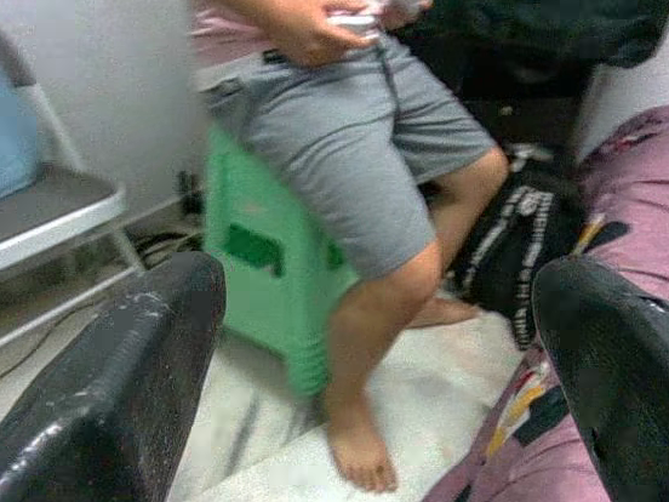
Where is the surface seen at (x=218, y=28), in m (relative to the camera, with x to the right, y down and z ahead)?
(-0.169, -0.326, 0.725)

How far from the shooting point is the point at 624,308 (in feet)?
0.24

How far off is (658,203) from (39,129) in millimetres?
1238

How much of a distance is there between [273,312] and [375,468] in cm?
35.1

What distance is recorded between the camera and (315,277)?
923 millimetres

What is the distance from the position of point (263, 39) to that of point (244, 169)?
0.26 metres

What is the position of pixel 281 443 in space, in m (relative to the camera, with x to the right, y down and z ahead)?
(-0.102, 0.373, 0.956)

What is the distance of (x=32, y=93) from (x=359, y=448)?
3.213 ft

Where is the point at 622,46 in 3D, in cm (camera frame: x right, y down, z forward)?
(57.0, -40.5, 95.2)

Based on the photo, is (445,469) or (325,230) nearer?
(325,230)

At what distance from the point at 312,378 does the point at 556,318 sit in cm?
95.1

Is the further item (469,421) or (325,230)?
(469,421)

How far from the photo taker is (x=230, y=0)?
0.65 m

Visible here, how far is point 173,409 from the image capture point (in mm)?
76

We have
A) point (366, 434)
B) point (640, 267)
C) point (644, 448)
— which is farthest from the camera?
point (366, 434)

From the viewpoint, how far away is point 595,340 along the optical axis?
0.257 ft

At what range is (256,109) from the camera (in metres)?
0.72

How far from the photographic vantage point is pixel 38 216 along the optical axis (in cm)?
91.3

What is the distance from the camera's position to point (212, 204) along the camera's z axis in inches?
39.28

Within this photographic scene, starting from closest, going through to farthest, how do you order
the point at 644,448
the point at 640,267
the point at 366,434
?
the point at 644,448
the point at 640,267
the point at 366,434

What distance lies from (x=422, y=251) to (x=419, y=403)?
459 millimetres

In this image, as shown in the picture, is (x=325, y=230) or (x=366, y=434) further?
(x=366, y=434)

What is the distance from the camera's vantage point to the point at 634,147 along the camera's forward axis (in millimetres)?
1104
